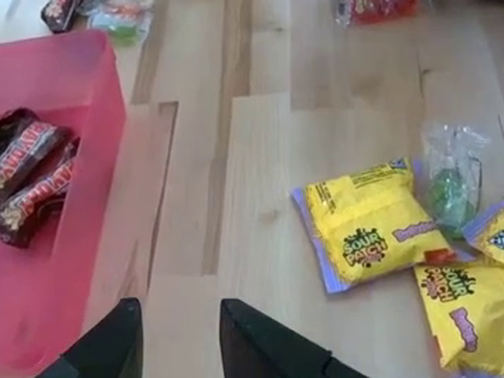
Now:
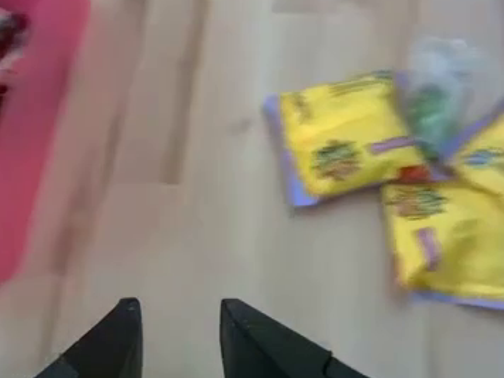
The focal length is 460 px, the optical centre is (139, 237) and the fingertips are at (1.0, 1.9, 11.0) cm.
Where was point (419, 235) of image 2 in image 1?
[454, 316]
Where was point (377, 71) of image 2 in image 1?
[393, 162]
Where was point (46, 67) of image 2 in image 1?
[92, 174]
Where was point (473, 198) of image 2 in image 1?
[503, 278]
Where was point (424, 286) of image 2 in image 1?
[467, 367]
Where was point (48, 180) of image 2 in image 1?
[97, 276]
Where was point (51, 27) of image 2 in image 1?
[95, 138]
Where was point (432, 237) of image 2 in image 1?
[466, 317]
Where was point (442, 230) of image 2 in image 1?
[474, 310]
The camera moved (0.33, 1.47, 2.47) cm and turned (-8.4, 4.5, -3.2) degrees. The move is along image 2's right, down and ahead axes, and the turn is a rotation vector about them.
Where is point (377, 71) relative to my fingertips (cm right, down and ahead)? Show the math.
Match in image 1: (393, 162)
Lens distortion: small
Corrected for the turn = (393, 162) rotated by (8.4, -4.5, 3.2) degrees = (361, 109)
Shift in y = 109 - 71 = 38 px
Pixels from centre = 109 - 237 = -128 px
Depth = (focal length * move down - pixels from centre * move ahead) / shift = (460 * 1.47 - (-128) * 2.47) / 38 = (676.2 - (-316.16)) / 38 = 992.36 / 38 = 26.1 cm
Right of the camera = (x - centre x) * depth / focal length = (377 - 139) * 26.1 / 460 = 13.5 cm
Down from the camera = (y - centre y) * depth / focal length = (71 - 237) * 26.1 / 460 = -9.4 cm
From the fingertips = (right, down, depth) - fingertips = (13.5, -9.4, 26.1) - (1.0, 1.9, 11.0) = (12.5, -11.3, 15.1) cm
Between the fingers? no
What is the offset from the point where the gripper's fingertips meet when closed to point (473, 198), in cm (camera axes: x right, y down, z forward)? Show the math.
Match in image 1: (503, 278)
Lens distortion: small
Corrected for the turn = (503, 278) rotated by (8.4, -4.5, 3.2) degrees = (445, 228)
Shift in y = 228 - 198 = 30 px
Pixels from centre = 228 - 237 = -9 px
Depth = (focal length * move down - pixels from centre * move ahead) / shift = (460 * 1.47 - (-9) * 2.47) / 30 = (676.2 - (-22.23)) / 30 = 698.43 / 30 = 23.3 cm
Right of the camera ~ 17.1 cm
Down from the camera ~ -2.0 cm
From the fingertips = (right, down, depth) - fingertips = (17.1, -2.0, 23.3) - (1.0, 1.9, 11.0) = (16.1, -3.9, 12.3) cm
Between the fingers? no
